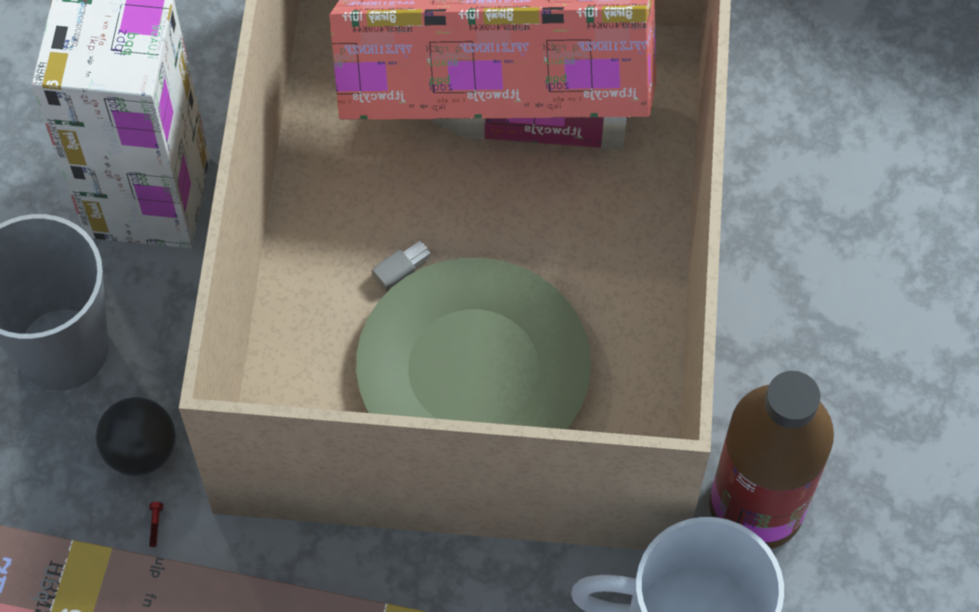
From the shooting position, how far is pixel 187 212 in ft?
4.599

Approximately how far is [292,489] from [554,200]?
0.289 m

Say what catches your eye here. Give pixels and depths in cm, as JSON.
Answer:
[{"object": "bottle", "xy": [773, 457], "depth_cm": 122.3}, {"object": "cup", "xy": [50, 297], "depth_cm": 139.4}]

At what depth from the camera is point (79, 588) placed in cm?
127.3

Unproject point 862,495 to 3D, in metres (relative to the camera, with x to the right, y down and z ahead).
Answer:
(0.239, 0.121, 1.358)

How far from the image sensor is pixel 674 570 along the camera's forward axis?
4.364ft

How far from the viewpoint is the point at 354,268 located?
4.672ft

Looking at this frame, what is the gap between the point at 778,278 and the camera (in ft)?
4.677

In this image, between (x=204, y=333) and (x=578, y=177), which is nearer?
(x=204, y=333)

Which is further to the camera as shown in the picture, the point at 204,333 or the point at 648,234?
the point at 648,234

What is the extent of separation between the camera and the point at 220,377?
1.297 m

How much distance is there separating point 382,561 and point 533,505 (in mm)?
114

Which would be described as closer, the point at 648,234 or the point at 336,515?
the point at 336,515

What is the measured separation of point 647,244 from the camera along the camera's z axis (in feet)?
4.702

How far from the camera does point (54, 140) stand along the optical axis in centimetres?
131.8

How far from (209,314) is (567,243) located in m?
0.294

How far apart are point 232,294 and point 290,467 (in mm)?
122

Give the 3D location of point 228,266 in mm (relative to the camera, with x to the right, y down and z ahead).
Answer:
(-159, -24, 1292)
